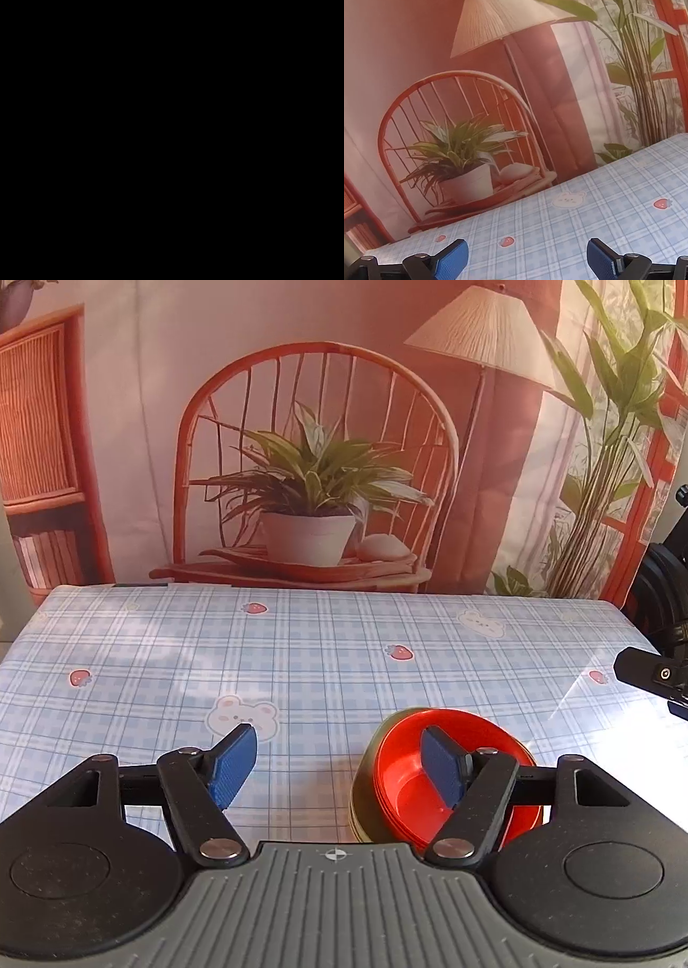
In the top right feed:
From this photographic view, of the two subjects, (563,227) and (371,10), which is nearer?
(563,227)

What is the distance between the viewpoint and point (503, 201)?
2.122 feet

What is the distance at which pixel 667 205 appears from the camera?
0.323 meters

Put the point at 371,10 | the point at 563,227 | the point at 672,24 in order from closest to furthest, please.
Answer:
the point at 563,227 < the point at 371,10 < the point at 672,24

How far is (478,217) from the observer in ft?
1.739

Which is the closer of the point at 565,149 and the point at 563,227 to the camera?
the point at 563,227

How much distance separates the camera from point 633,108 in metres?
0.580

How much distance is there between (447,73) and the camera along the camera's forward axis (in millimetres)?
532

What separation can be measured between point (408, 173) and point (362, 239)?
1.102ft

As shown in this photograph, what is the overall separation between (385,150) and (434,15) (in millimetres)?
356

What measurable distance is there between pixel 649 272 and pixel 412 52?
58.3cm

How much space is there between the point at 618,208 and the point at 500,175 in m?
0.333

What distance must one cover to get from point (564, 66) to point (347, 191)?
2.277 feet

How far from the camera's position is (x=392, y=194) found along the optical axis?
24.92 inches

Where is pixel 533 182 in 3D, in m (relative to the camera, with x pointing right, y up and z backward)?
(0.046, -0.112, -0.644)

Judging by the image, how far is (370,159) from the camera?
0.591 m

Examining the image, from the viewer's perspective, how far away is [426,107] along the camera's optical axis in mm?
557

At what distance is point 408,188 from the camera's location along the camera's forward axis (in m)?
0.627

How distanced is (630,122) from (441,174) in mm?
509

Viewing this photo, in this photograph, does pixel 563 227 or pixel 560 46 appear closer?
pixel 563 227

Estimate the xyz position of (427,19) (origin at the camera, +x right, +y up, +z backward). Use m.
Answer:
(-0.198, 0.278, -0.488)

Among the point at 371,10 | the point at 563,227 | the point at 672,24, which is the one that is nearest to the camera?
the point at 563,227

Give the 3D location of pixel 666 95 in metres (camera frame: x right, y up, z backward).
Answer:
(0.391, 0.133, -0.558)
